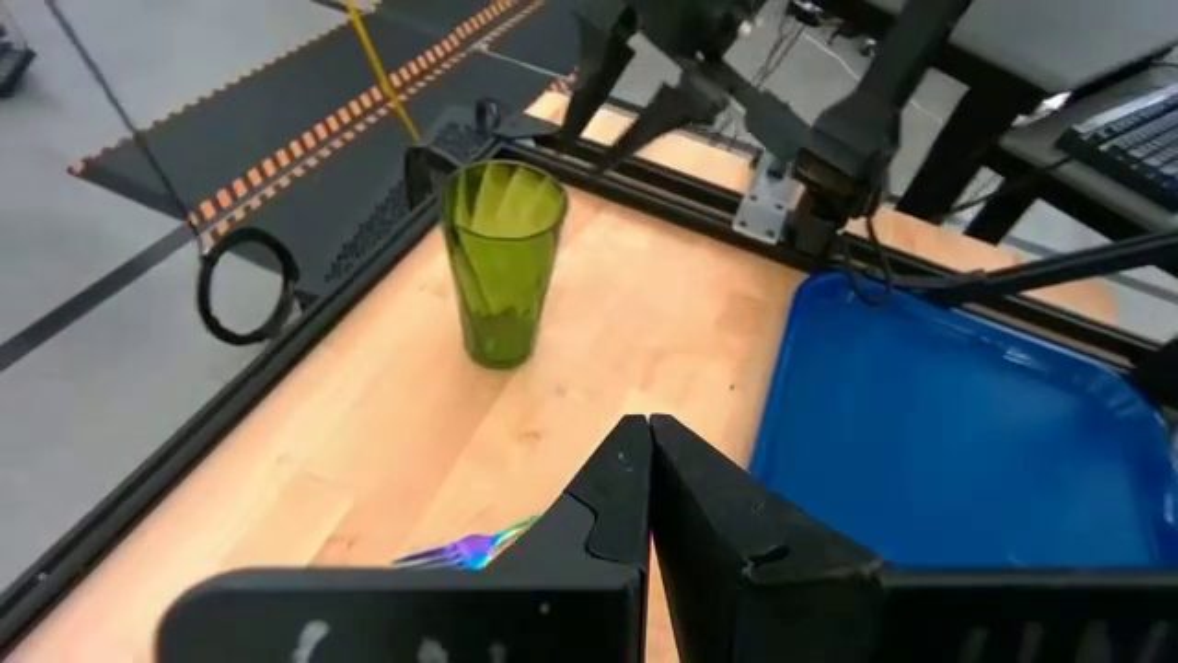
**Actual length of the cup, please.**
around 16.6 cm

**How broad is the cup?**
7.4 cm wide.

